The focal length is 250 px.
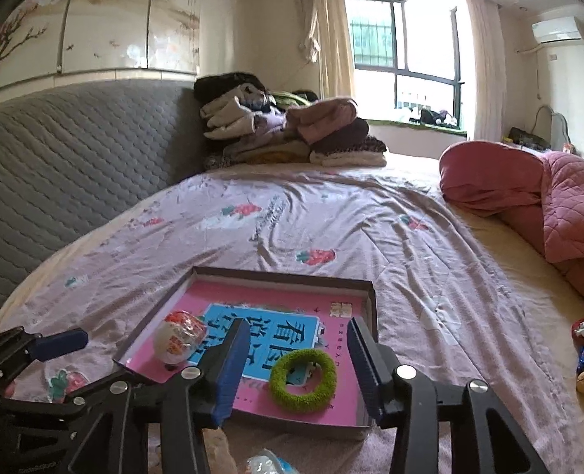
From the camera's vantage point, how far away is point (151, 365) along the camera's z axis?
25.7 cm

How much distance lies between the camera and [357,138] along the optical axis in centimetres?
115.6

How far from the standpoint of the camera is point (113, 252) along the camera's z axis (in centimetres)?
52.9

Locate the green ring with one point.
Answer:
(303, 381)

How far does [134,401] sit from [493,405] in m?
0.117

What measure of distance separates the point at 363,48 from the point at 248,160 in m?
2.805

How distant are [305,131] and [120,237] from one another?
95.6cm

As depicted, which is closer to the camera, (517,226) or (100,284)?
(100,284)

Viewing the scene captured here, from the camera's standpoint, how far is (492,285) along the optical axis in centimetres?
33.0

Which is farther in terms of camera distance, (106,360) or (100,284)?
(100,284)

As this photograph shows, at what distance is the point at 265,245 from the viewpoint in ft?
1.698

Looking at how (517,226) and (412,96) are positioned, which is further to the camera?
(412,96)

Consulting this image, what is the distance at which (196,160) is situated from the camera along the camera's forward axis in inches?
51.12

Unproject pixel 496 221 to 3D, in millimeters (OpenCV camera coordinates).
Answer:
(625, -65, 593)

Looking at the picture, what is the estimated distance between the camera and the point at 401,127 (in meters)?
2.452

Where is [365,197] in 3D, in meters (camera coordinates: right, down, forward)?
(0.215, -0.120, 0.721)

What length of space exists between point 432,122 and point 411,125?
1.123 ft

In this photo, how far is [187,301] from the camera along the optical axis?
1.236ft
